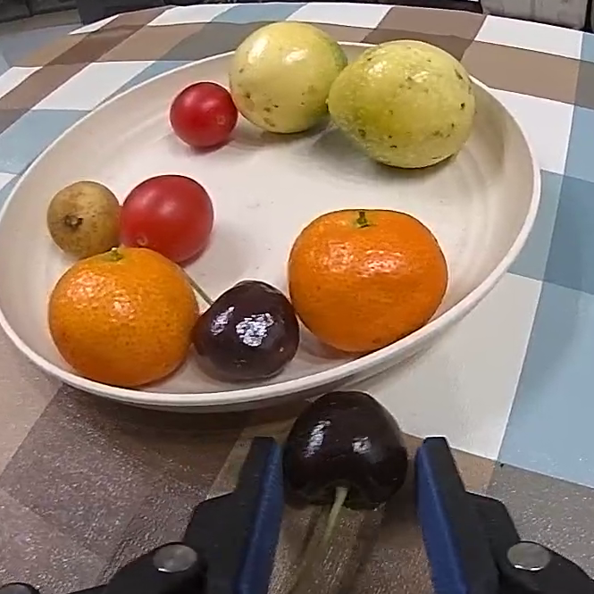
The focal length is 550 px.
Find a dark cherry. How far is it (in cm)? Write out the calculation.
Pixel: (244, 338)
Edge pixels: (209, 374), (286, 297)
Size in pixels = sqrt((286 - 209)^2 + (374 - 297)^2) = 109 px
Physical size ≈ 3.3 cm
Distance from the camera = focal length * physical size / size in pixels = 550 * 3.3 / 109 = 16.7 cm
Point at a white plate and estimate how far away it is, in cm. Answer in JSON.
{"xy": [269, 185], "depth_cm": 23.7}
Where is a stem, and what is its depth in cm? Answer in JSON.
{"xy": [319, 544], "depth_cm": 13.9}
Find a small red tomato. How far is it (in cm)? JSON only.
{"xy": [165, 217], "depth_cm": 18.9}
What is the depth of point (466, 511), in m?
0.095
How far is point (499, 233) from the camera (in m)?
0.193
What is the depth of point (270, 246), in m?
0.212
